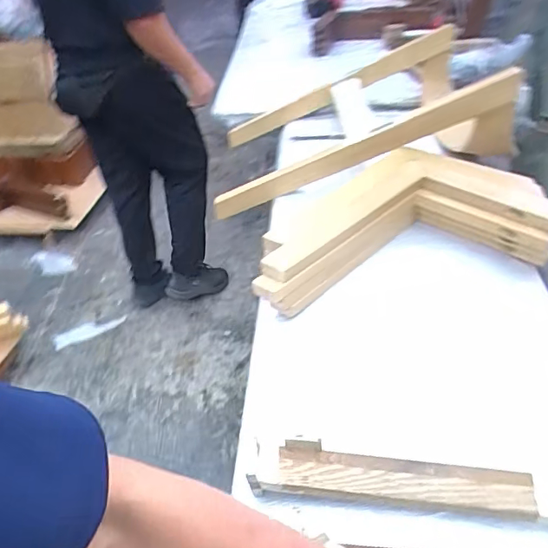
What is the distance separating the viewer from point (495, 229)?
95.0 cm

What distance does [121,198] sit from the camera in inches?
78.40

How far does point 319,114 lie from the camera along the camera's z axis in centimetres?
164.8

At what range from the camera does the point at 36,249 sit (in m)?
2.61

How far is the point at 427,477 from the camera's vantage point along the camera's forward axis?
57.7 cm

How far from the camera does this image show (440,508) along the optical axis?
57.0cm

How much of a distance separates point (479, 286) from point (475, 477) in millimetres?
506

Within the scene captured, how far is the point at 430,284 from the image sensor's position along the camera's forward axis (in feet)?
3.36

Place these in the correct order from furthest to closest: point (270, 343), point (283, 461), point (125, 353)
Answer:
point (125, 353), point (270, 343), point (283, 461)

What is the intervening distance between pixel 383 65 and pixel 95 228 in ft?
5.58

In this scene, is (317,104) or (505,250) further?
(317,104)

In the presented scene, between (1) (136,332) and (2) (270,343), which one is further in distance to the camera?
(1) (136,332)

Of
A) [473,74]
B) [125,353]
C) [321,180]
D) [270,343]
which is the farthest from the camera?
[125,353]

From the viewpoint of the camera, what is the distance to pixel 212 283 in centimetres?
208.3

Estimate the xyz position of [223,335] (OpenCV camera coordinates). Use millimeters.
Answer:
(-194, 233, 1908)

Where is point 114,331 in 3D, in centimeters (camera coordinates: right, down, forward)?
(-64.9, 23.5, 203.8)

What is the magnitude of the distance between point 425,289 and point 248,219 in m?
1.62

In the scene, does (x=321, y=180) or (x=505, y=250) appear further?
(x=321, y=180)

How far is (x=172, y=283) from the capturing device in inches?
79.28

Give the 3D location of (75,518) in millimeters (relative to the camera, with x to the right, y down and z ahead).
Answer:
(-103, 126, 258)

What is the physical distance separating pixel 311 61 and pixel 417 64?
91.4cm

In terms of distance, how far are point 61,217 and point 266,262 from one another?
85.23 inches

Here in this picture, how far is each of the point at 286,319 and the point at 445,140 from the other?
24.52 inches
